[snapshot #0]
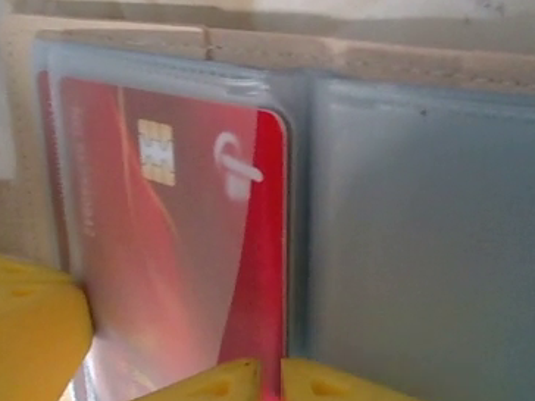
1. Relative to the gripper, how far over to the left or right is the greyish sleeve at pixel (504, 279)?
Should be 0.030 meters right.
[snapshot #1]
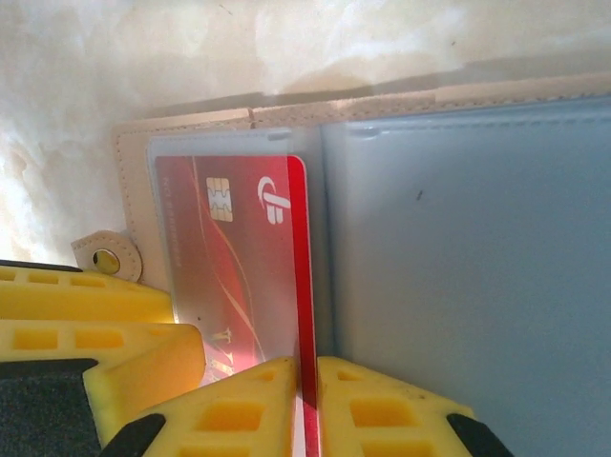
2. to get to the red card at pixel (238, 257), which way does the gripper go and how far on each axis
0.018 meters left, 0.025 meters up and 0.016 meters forward.
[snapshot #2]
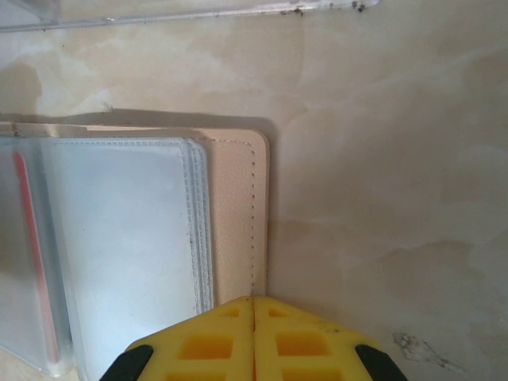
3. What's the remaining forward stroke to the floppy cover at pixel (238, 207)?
It's 0.009 meters.
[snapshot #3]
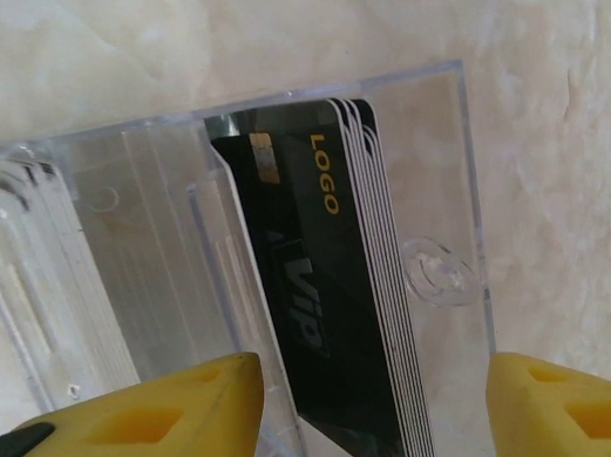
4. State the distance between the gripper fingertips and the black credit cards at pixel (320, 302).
Around 0.019 meters, I'd say.
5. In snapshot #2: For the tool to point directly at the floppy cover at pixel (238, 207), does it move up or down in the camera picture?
Up, toward the floppy cover at pixel (238, 207).
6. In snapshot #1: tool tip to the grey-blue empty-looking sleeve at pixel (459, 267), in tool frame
0.028 meters right, 0.036 meters up and 0.009 meters back, relative to the hand.
